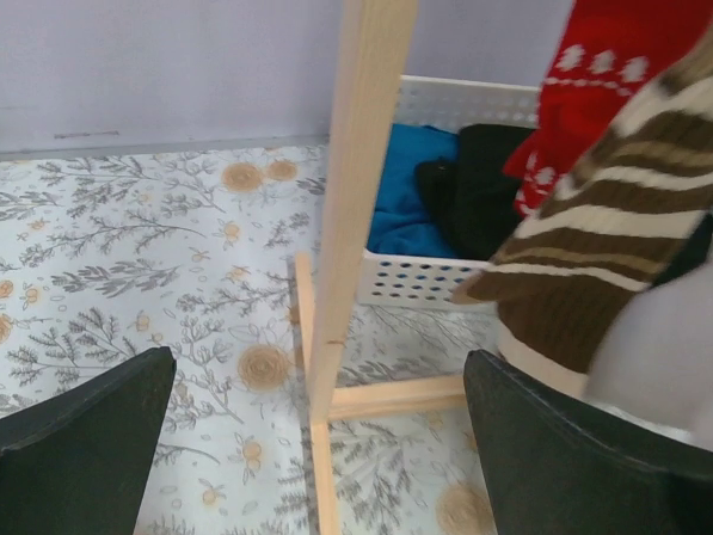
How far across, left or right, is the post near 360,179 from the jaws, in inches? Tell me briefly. From here, 0.5 inches right.
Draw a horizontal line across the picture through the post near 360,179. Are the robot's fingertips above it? No.
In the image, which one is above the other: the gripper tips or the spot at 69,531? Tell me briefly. In the image, the gripper tips are above the spot at 69,531.
